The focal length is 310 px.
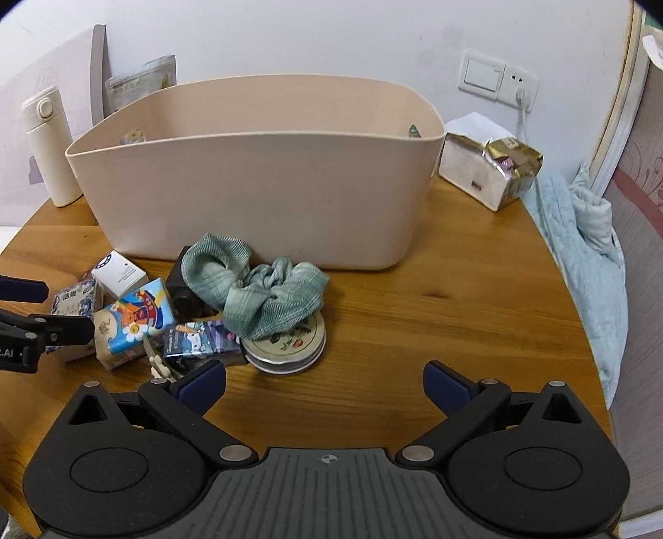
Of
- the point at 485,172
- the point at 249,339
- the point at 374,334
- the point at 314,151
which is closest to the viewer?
the point at 314,151

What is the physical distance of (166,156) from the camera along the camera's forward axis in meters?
0.152

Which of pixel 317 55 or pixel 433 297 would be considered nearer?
pixel 433 297

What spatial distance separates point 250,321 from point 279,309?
0.017 metres

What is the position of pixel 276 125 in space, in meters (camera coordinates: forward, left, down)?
(0.322, 0.061, -0.195)

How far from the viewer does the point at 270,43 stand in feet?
1.467

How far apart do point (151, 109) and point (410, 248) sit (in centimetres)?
32.7

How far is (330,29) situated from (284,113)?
0.306 metres

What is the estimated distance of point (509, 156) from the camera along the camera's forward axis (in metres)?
0.299

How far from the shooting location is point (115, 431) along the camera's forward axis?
55mm

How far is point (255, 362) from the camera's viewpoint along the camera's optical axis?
0.174 metres

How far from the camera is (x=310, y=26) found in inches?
16.44

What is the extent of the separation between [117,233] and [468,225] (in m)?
0.341

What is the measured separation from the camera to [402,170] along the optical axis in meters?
0.165

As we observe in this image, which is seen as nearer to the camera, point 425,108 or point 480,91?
point 425,108

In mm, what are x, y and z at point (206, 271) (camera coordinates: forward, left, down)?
(169, 71, -12)

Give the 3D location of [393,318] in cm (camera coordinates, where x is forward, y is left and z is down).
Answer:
(22.0, -4.6, 1.9)

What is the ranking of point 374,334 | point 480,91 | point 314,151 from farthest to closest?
point 480,91 → point 374,334 → point 314,151

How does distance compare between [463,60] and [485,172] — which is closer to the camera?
[485,172]

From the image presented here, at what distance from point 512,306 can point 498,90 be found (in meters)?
0.501

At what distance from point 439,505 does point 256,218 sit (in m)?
0.187

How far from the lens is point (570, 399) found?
68 millimetres

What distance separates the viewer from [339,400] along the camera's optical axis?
17.8 centimetres
